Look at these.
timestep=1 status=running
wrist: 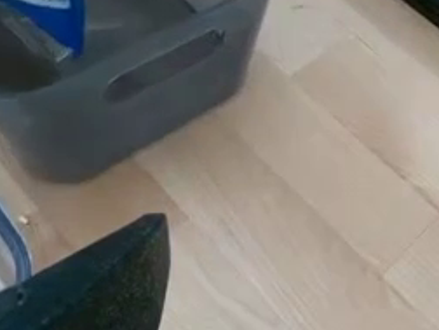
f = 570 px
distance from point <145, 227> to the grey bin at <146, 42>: 0.132 meters
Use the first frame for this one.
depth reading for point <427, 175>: 0.281 meters
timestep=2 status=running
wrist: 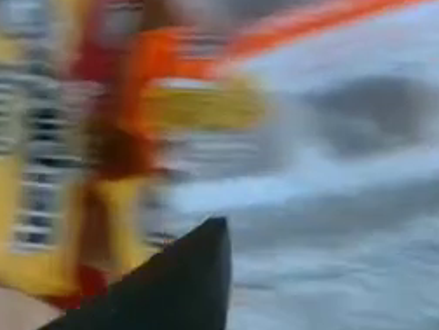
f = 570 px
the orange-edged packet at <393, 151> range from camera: 0.141 meters
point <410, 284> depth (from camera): 0.148 meters
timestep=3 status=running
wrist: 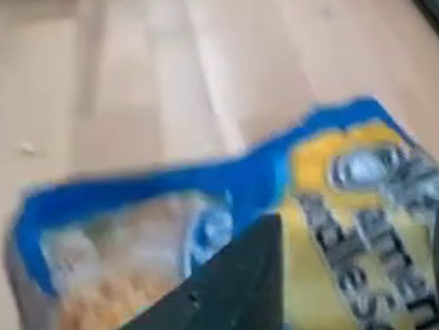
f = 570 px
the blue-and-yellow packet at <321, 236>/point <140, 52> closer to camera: The blue-and-yellow packet at <321, 236>
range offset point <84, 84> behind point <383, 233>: 0.229 meters
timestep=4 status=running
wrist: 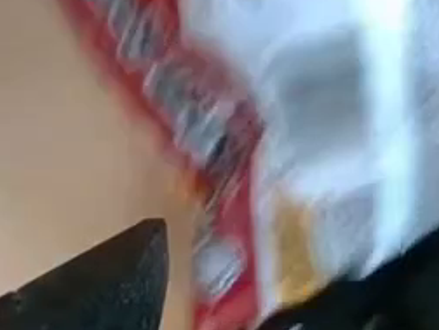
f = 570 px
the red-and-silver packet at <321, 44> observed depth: 0.112 meters
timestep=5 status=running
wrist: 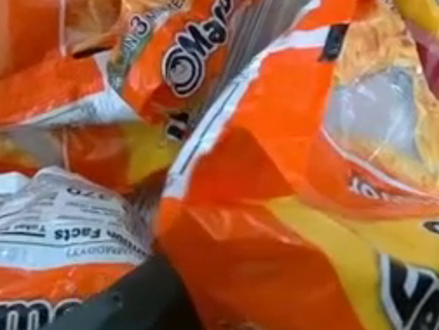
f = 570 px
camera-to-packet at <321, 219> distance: 0.073 meters
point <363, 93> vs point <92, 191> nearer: Point <363, 93>
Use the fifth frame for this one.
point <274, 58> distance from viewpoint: 0.106 meters
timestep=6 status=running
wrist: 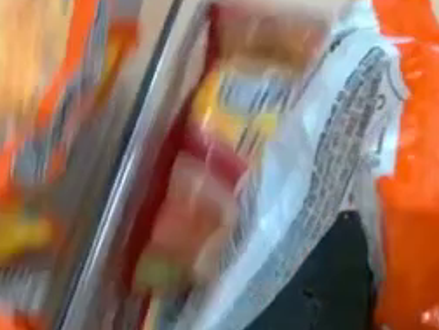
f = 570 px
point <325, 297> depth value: 0.071 meters
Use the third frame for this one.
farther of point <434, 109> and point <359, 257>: Point <434, 109>
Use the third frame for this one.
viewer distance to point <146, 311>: 0.071 meters
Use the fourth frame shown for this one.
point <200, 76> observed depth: 0.122 meters
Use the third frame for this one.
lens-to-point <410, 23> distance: 0.379 meters
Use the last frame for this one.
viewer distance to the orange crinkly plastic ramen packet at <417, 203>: 0.070 meters
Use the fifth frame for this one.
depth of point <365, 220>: 0.087 meters
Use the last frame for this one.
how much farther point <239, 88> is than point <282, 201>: 0.116 meters
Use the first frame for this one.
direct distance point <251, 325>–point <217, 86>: 0.115 meters
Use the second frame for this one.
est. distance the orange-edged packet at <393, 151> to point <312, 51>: 0.033 meters
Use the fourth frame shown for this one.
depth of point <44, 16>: 0.121 meters
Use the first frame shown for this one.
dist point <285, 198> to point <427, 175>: 0.076 meters
